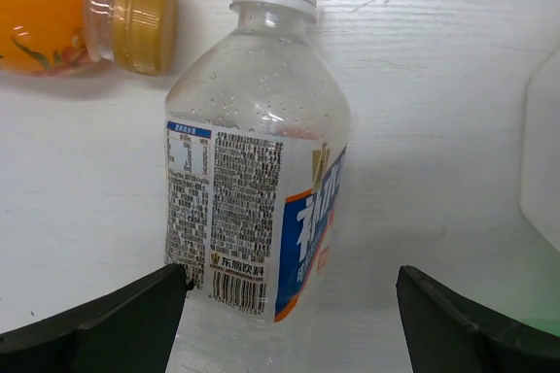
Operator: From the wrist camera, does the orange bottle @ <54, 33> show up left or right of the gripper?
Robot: left
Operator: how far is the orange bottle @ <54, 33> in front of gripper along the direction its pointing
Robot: 5.8 cm
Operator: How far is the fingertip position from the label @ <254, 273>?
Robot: 1.8 cm
